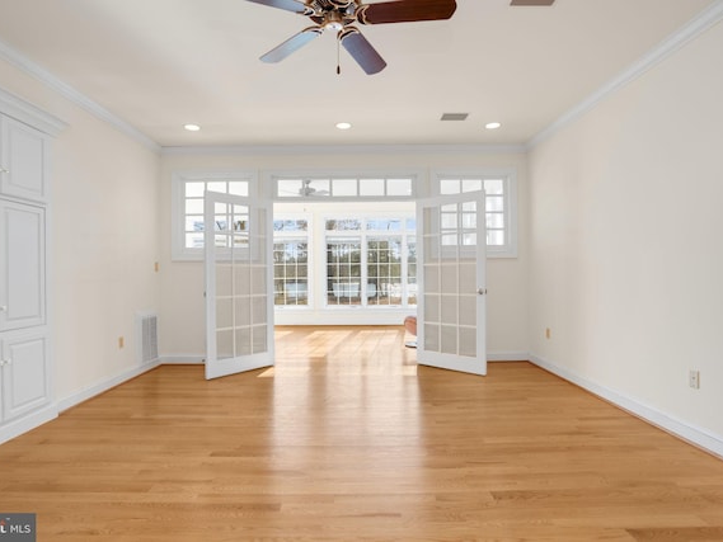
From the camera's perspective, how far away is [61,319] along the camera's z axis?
356 centimetres

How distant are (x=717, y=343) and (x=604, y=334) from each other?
3.92 ft

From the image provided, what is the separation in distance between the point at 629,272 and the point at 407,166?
9.31 ft

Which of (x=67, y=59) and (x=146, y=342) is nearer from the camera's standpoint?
(x=67, y=59)

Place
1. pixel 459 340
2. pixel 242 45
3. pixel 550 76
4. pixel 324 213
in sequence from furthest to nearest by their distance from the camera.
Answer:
pixel 324 213
pixel 459 340
pixel 550 76
pixel 242 45

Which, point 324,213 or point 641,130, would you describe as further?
point 324,213

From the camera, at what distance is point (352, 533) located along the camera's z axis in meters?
1.88

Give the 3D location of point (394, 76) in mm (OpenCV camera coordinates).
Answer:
(270, -1598, 3550)

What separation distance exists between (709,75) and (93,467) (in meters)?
4.45

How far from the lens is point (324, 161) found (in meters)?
5.45

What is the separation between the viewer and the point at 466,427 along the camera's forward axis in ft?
10.4

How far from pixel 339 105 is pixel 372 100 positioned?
1.10ft

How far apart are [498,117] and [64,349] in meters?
4.63

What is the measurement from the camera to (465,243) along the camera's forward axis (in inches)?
199

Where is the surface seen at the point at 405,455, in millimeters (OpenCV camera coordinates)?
(273, 1137, 2667)

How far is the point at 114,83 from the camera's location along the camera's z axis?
3.61 metres

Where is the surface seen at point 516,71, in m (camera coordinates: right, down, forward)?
(1.25, -1.61, 3.51)

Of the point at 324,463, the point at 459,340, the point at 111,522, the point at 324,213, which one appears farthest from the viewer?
the point at 324,213

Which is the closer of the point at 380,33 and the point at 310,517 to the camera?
the point at 310,517

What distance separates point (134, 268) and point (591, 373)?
191 inches

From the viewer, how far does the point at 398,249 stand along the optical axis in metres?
9.37

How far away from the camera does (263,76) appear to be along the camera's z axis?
3.53 meters

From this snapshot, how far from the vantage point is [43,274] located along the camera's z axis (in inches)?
129
